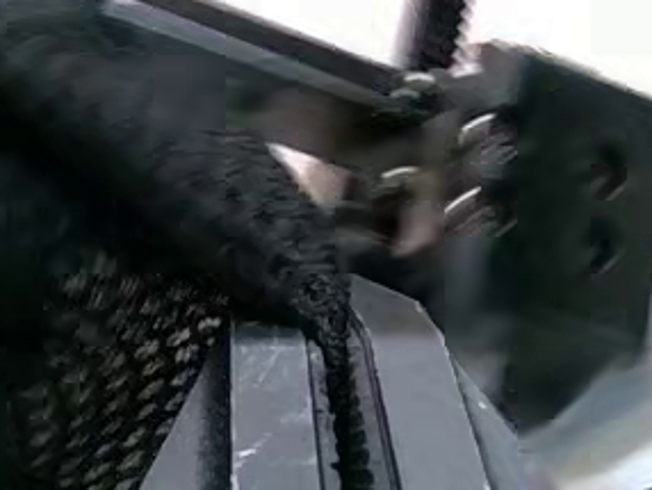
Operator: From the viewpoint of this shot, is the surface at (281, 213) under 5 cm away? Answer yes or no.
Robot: no
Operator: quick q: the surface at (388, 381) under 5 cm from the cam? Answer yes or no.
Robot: no
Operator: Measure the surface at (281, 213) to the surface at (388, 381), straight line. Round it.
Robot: About 2 cm, straight-line.
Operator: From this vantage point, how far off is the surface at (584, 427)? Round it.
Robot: Its depth is about 12 cm.
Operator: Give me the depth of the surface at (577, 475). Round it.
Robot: It's about 13 cm away.
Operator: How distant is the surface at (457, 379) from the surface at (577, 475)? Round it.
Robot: It's about 6 cm.
